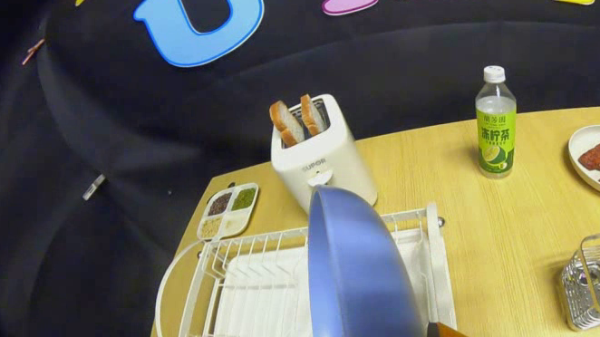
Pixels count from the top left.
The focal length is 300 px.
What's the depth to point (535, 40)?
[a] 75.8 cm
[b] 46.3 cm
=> b
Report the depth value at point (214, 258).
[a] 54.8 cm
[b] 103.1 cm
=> a
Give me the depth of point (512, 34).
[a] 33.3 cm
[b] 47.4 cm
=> b
